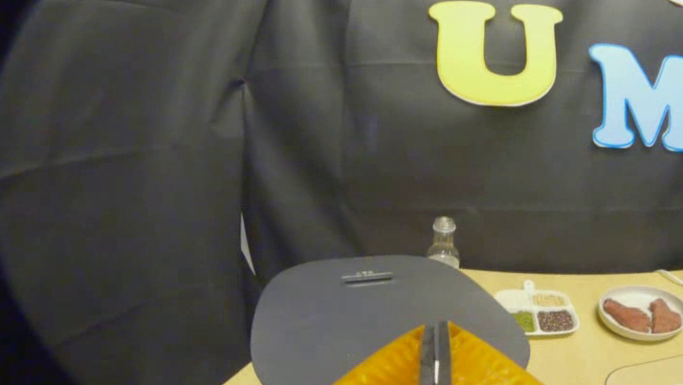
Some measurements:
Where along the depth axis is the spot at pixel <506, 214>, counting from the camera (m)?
0.662 m
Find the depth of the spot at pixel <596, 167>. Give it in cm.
54.0 cm
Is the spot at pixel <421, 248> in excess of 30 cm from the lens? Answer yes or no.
yes
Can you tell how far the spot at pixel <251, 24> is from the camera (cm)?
80.1 cm
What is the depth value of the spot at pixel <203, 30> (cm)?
68.4 cm
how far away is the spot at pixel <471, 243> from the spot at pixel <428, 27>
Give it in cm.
64.6 cm
